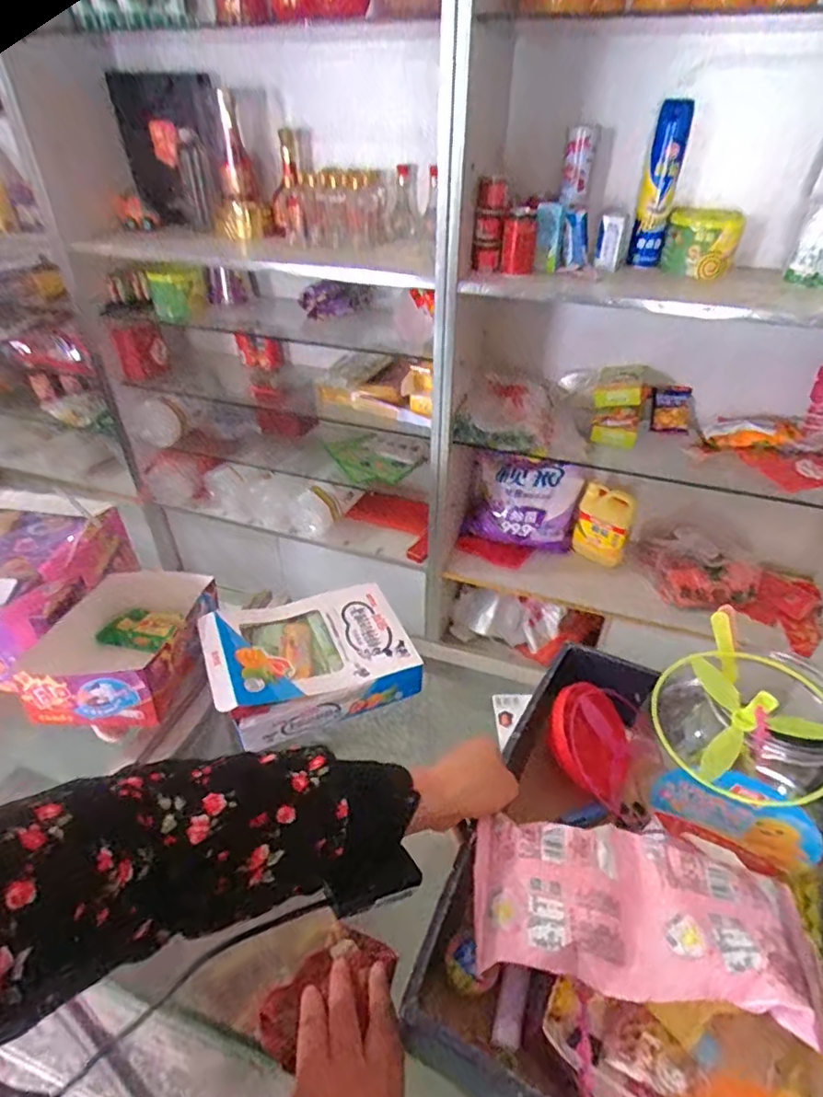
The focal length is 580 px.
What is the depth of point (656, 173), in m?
1.070
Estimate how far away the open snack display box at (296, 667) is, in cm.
68.2
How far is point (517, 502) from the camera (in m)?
1.578
